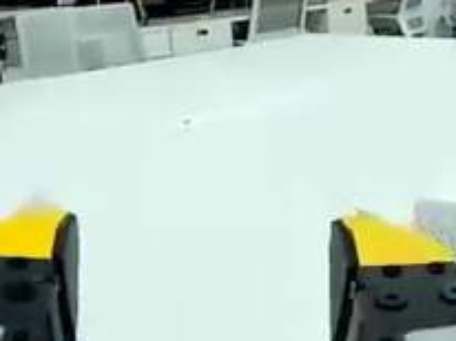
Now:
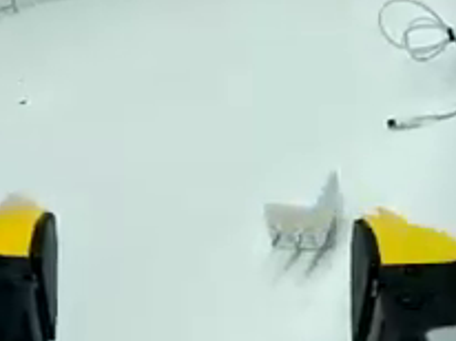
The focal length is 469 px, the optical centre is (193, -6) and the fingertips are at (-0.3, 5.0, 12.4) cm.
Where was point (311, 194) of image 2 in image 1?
[454, 194]
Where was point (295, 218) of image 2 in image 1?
[437, 214]
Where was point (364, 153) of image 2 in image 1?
out of view
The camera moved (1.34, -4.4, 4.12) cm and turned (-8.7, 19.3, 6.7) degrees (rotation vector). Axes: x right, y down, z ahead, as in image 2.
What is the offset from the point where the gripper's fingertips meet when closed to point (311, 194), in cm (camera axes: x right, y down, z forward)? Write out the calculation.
Match in image 1: (454, 194)
Lens distortion: too large to triangulate
Depth ~ 23.7 cm
Right of the camera ~ 6.5 cm
Down from the camera ~ 11.1 cm
From the fingertips = (right, down, depth) - fingertips = (6.5, 11.1, 23.7) - (-0.3, 5.0, 12.4) = (6.8, 6.1, 11.3) cm
Between the fingers? no
